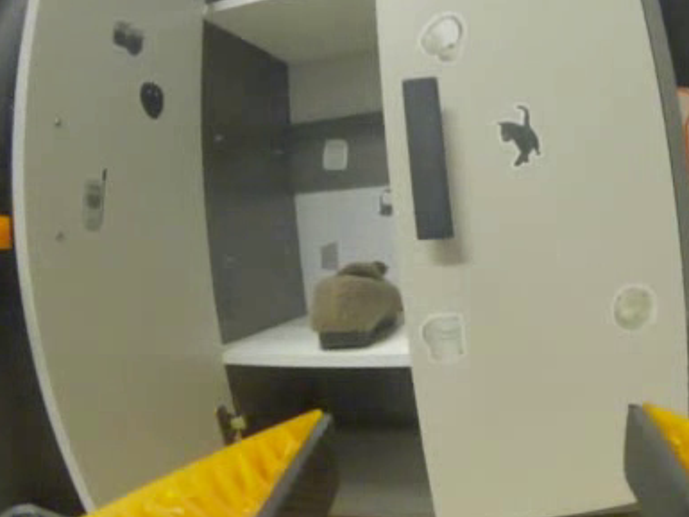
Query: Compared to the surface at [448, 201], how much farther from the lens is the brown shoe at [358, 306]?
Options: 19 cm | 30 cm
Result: 19 cm
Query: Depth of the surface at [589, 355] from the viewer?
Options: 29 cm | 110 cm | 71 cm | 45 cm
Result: 45 cm
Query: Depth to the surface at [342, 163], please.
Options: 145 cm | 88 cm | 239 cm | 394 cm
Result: 88 cm
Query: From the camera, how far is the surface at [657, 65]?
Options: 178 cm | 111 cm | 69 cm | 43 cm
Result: 43 cm
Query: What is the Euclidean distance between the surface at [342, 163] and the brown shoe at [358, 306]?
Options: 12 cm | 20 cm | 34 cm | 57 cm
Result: 34 cm
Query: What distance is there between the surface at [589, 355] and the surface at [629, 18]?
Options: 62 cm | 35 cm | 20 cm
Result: 35 cm
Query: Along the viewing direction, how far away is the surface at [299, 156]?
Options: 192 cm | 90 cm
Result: 90 cm
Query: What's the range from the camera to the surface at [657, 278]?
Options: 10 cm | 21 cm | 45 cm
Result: 45 cm
